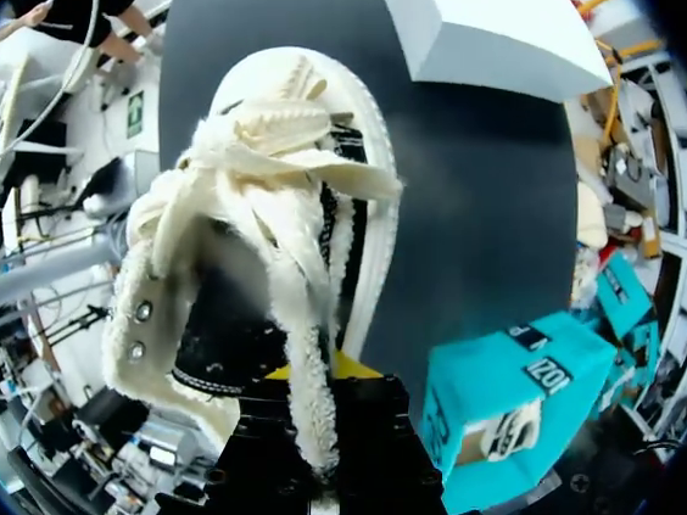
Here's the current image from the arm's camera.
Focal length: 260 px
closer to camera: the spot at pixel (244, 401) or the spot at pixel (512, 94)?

the spot at pixel (244, 401)

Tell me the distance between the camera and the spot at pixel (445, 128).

29.1 centimetres

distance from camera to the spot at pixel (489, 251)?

32.4 centimetres

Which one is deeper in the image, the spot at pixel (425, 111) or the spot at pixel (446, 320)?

the spot at pixel (446, 320)

